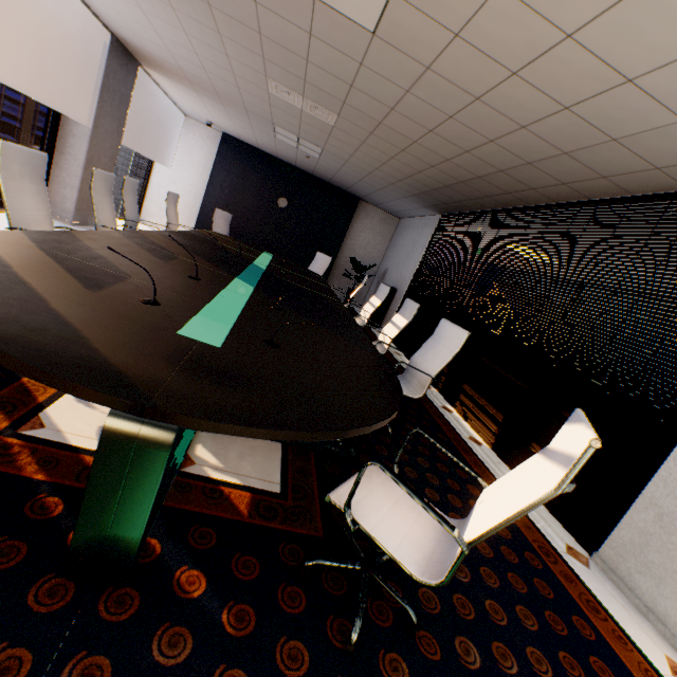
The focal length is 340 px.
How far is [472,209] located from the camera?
20.3ft

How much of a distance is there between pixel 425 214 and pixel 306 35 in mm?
5675

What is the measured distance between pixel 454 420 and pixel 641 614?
2.33 metres

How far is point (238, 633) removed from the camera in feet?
4.00

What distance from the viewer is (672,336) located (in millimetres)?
2658

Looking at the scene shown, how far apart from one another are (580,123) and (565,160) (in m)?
0.67

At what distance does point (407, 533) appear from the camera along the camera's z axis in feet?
4.58

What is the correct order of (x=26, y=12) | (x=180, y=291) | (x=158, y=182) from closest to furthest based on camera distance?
1. (x=180, y=291)
2. (x=158, y=182)
3. (x=26, y=12)

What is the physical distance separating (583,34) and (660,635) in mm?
3652

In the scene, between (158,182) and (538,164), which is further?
(158,182)

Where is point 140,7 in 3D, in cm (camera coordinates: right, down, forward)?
(-229, -382, 392)

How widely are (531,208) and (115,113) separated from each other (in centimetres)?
700

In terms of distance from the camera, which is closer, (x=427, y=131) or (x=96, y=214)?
(x=96, y=214)

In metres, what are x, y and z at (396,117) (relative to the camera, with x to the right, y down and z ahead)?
(0.66, -2.53, 3.89)

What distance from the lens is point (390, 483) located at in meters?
1.66

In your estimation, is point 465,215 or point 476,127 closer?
point 476,127

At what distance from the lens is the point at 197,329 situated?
169 centimetres

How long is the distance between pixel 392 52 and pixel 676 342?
322 cm

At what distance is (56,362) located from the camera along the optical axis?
3.32 ft

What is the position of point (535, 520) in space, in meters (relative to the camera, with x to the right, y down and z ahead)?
(1.65, 1.53, 2.84)

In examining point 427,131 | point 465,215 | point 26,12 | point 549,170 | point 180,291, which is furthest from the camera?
point 26,12

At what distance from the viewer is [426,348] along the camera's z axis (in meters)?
3.43

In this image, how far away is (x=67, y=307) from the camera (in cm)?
136
